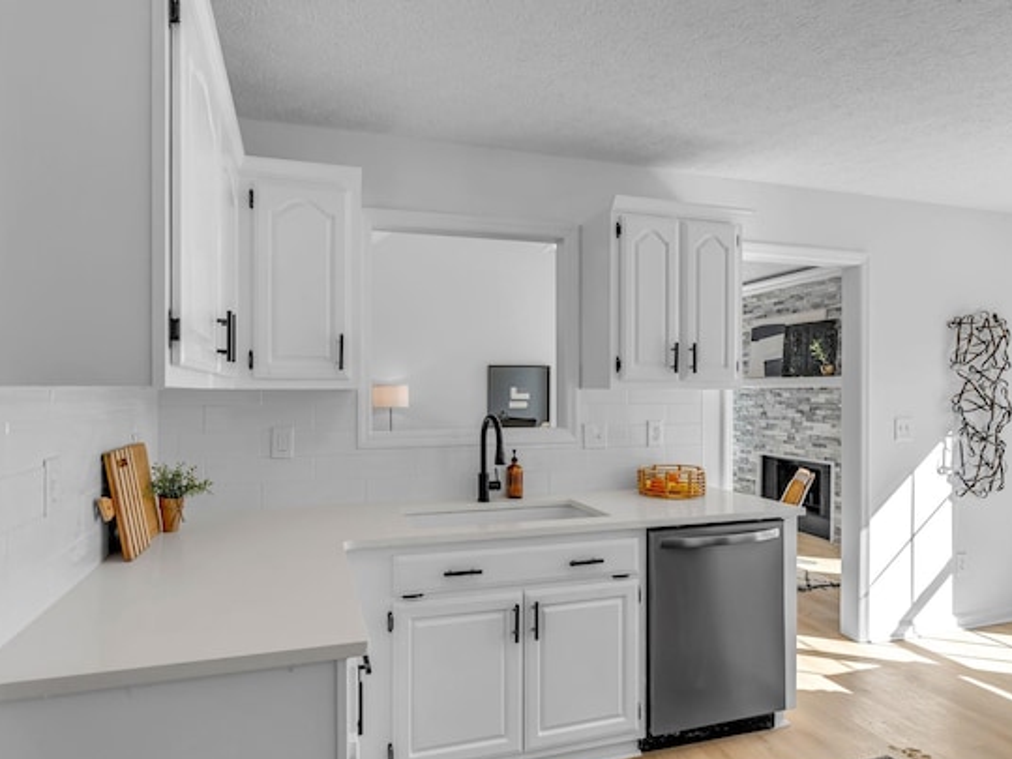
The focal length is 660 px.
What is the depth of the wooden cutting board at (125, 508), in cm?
192.1
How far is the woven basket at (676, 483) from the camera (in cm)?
289.1
